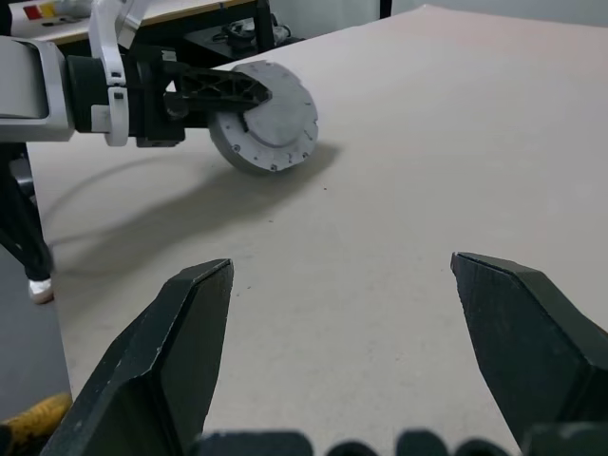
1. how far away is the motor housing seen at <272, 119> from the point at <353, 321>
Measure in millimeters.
170 mm
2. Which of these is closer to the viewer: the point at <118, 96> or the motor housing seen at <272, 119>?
The point at <118, 96>
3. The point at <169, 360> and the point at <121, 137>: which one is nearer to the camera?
The point at <169, 360>
